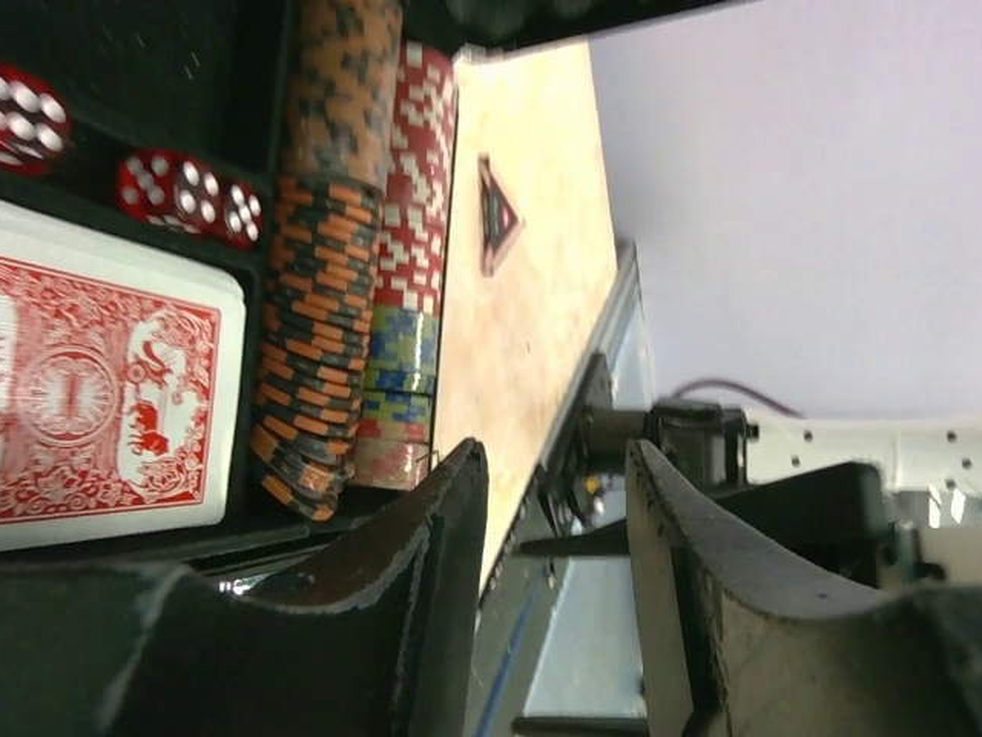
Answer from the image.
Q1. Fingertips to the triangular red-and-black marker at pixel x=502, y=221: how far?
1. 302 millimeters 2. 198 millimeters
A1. 1

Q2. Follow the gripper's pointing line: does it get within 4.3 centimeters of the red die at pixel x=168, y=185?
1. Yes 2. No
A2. 2

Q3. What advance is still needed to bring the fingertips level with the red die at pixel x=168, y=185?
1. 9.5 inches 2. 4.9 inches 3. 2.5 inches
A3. 3

